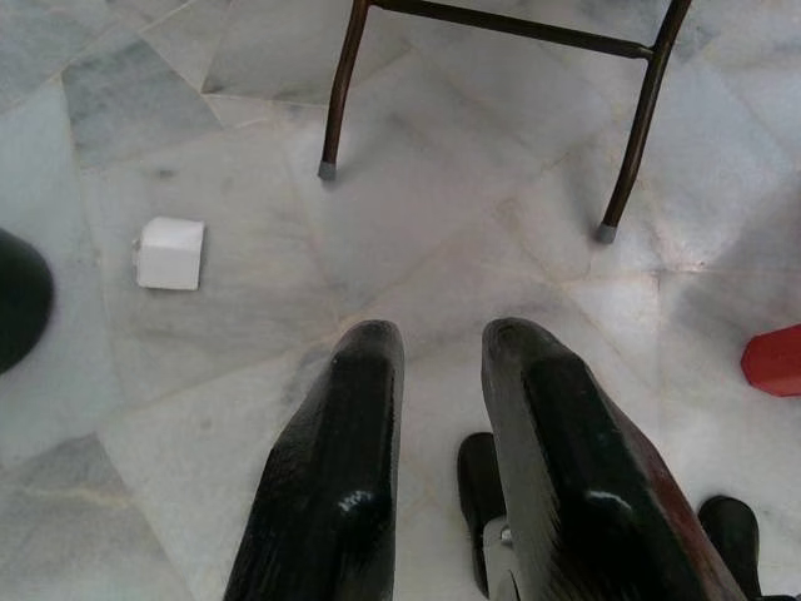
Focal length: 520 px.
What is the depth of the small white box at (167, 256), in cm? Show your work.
Actual size ≈ 10.7 cm
Edge pixels: (164, 288), (172, 217)
Size in pixels = √((172 - 164)² + (288 - 217)²) = 71 px
Depth = focal length × actual size / size in pixels = 520 × 10.7 / 71 = 78.4 cm
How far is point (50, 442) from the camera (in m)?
0.703
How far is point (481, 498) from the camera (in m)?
0.598
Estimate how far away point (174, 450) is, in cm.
68.8
